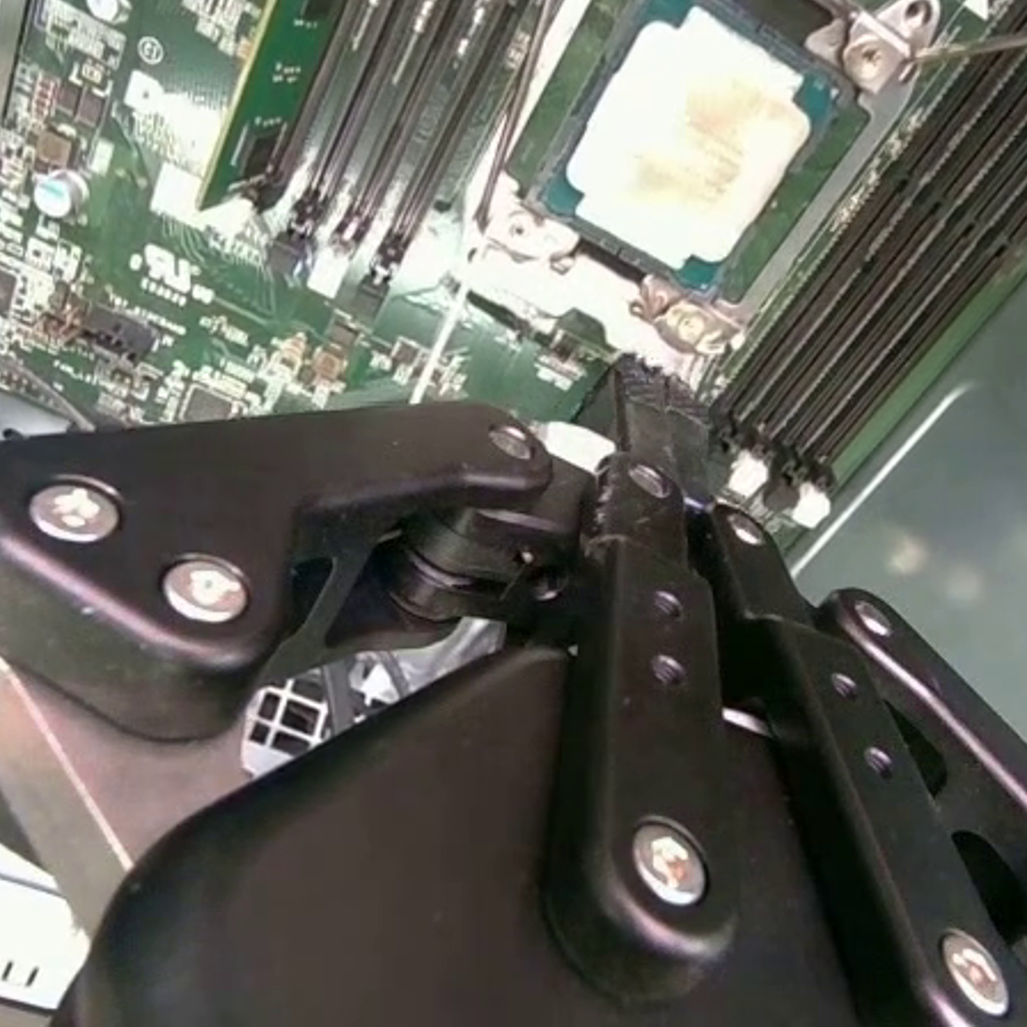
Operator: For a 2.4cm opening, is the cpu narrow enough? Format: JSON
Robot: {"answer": false}
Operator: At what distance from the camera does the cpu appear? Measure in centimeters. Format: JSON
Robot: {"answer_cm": 19.6}
